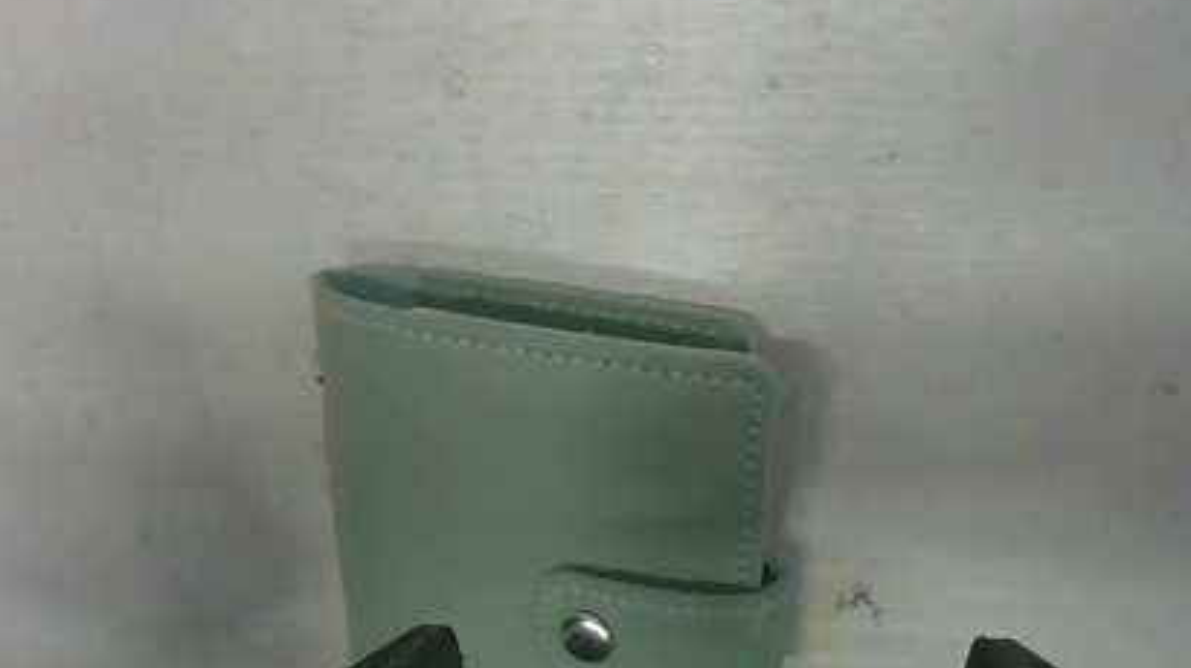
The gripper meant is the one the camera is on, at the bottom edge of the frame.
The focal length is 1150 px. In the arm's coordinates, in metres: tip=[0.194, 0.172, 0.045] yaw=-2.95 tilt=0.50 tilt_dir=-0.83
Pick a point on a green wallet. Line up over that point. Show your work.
Green wallet: pixel (547, 451)
Going straight down, the gripper lands at: (773, 533)
Error right in the image ≈ -0.037 m
Error up in the image ≈ 0.010 m
Image right, in the arm's axes = (cos(yaw), sin(yaw)) = (cos(-2.95), sin(-2.95)) = (-0.982, -0.190)
Image up, in the arm's axes = (-sin(yaw), cos(yaw)) = (0.190, -0.982)
Move = error right · image right + error up · image up = -0.037 · (-0.982, -0.190) + 0.010 · (0.190, -0.982) = (0.038, -0.003) m
Target = tip + move = (0.194, 0.172) + (0.038, -0.003) = (0.232, 0.169) m
Length of the move = √(0.038² + (-0.003)²) = 0.038 m
Lined up before the move (within 0.02 m)? 0.038 ≥ 0.02, so no
